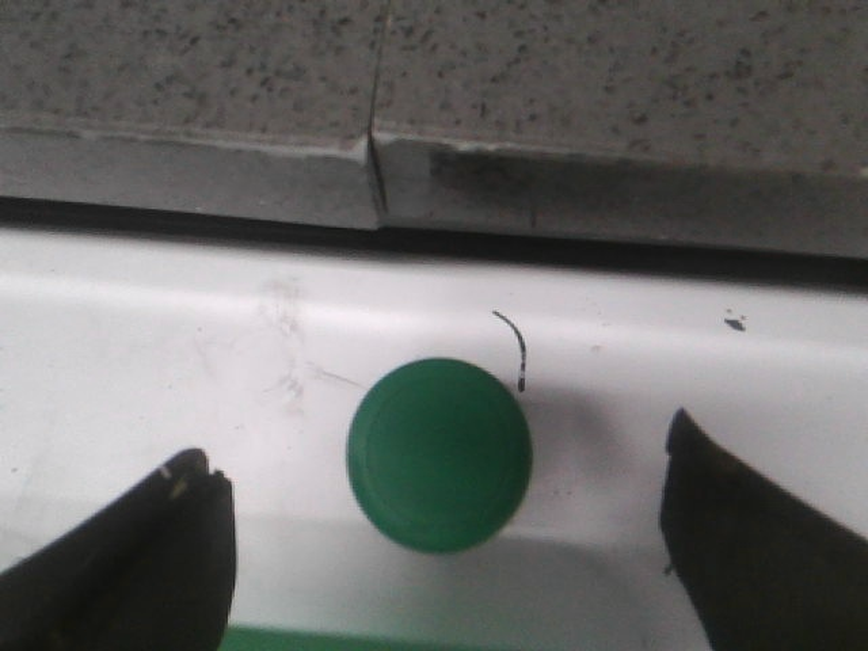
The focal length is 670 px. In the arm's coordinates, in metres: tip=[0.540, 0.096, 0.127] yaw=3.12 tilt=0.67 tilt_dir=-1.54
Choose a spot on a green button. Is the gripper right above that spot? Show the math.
Green button: at (438, 448)
Where the gripper would land: (450, 496)
Error right in the image ≈ -0.001 m
Error up in the image ≈ 0.009 m
Image right, in the arm's axes = (cos(yaw), sin(yaw)) = (cos(3.12), sin(3.12)) = (-1.000, 0.022)
Image up, in the arm's axes = (-sin(yaw), cos(yaw)) = (-0.022, -1.000)
Move = error right × image right + error up × image up = -0.001 × (-1.000, 0.022) + 0.009 × (-0.022, -1.000) = (0.001, -0.009) m
Target = tip + move = (0.540, 0.096) + (0.001, -0.009) = (0.541, 0.087) m
Distance to move = √(0.001² + (-0.009)²) = 0.009 m
Lined up (within 0.02 m)? 0.009 < 0.02, so yes
